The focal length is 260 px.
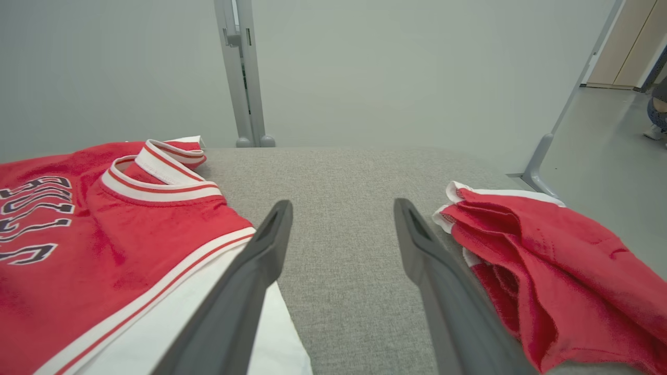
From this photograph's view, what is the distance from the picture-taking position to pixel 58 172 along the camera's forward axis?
272 mm

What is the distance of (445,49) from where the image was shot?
0.658 m

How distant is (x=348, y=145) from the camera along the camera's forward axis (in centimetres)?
78.8

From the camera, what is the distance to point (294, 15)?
57.9cm

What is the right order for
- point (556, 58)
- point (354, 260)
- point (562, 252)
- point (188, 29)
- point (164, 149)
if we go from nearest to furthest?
point (562, 252) < point (354, 260) < point (164, 149) < point (188, 29) < point (556, 58)

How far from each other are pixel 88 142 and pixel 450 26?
0.988 m

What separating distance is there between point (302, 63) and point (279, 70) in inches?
2.42

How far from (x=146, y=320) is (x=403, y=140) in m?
0.759

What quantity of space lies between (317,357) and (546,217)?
0.745 feet

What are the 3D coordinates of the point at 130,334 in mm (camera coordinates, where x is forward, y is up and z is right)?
(152, -91, -124)

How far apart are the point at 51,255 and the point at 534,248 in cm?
34.2

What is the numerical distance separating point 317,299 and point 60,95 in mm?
823

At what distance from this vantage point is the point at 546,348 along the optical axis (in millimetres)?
144

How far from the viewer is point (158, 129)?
0.673 metres

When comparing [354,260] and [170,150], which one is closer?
[354,260]

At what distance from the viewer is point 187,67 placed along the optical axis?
60.5cm

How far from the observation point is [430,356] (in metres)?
0.161

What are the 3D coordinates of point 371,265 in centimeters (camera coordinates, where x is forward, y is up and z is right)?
(21.3, -6.6, 3.3)

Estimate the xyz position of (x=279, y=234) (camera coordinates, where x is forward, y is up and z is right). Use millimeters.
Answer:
(90, -17, -18)

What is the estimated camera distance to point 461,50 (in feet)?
2.180

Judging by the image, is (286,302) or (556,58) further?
(556,58)

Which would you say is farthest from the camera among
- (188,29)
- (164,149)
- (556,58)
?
(556,58)

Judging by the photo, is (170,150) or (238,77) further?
(238,77)
